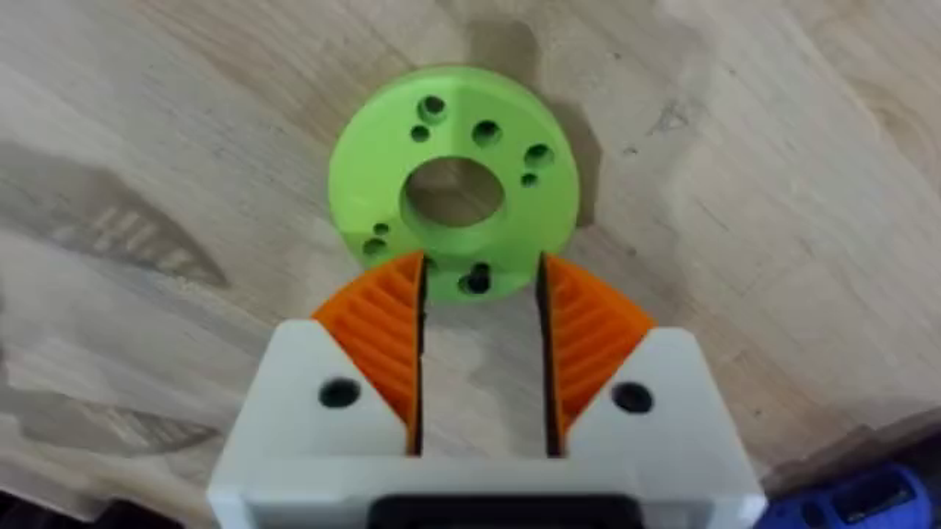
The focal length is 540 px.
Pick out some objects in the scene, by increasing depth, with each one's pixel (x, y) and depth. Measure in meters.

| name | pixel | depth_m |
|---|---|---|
| black screw | [335, 393] | 0.120 |
| green plastic ring | [490, 119] | 0.172 |
| black screw | [478, 281] | 0.212 |

